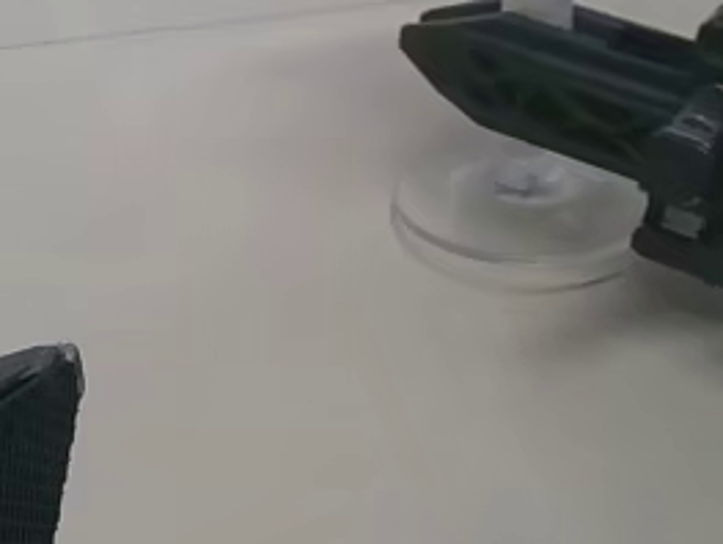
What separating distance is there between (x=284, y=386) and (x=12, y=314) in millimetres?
63

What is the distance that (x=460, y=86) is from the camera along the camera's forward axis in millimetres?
264

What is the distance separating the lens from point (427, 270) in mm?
266

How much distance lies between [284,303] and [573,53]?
0.087 metres

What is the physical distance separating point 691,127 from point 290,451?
10.4 centimetres

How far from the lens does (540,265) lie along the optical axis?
272mm

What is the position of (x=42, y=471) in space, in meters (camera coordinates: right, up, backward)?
(-0.027, -0.017, -0.093)

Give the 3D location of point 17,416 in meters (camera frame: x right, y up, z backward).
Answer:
(-0.028, -0.012, -0.087)

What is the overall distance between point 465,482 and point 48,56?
0.639 feet

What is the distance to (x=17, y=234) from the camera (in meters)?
0.261

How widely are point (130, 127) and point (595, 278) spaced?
0.133m

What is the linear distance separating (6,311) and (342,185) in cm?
9.5

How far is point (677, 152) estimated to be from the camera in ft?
0.726

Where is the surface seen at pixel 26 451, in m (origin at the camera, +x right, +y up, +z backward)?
(-0.028, -0.015, -0.089)

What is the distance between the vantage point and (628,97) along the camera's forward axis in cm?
23.8

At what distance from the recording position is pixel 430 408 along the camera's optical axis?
0.231 meters

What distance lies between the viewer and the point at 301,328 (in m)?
0.246

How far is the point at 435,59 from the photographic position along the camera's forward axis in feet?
0.864
